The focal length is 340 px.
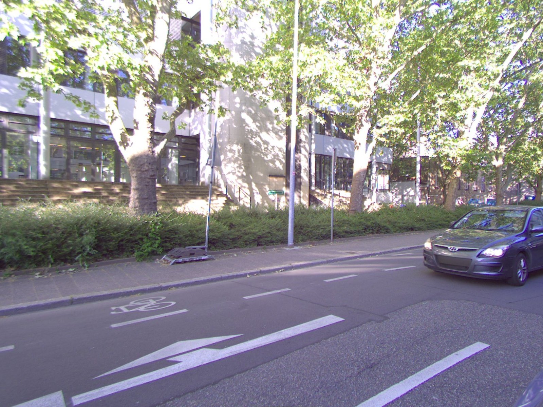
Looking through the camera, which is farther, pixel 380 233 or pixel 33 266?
pixel 380 233

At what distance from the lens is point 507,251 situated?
5873mm

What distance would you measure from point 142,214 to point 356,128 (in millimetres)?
9128

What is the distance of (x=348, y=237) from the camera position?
12.5 m

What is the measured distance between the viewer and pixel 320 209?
13997 millimetres

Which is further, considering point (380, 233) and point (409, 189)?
point (409, 189)

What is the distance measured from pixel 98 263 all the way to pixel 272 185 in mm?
13815

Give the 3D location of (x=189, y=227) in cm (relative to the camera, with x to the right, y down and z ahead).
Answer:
(-217, 61, 898)

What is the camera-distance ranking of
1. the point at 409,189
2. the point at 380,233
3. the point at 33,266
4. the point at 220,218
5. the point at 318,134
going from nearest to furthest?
the point at 33,266
the point at 220,218
the point at 380,233
the point at 318,134
the point at 409,189

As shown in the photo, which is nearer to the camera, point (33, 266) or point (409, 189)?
point (33, 266)

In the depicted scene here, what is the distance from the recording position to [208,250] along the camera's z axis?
9.00 meters

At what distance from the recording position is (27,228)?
708cm

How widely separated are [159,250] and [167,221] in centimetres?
74

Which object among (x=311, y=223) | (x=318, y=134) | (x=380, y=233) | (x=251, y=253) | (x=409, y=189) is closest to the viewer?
(x=251, y=253)

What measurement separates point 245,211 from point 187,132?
12392 millimetres

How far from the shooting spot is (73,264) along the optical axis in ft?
23.4

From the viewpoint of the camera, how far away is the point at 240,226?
10334 mm

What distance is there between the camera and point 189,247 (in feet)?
27.0

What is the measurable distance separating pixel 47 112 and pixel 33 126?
1.16 meters

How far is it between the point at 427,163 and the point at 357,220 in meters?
33.9

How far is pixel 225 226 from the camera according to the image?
10423 mm

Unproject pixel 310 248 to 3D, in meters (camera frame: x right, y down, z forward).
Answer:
(1.21, 1.33, 10.40)

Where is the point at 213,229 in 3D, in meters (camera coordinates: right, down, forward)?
(-1.60, 0.70, 9.45)
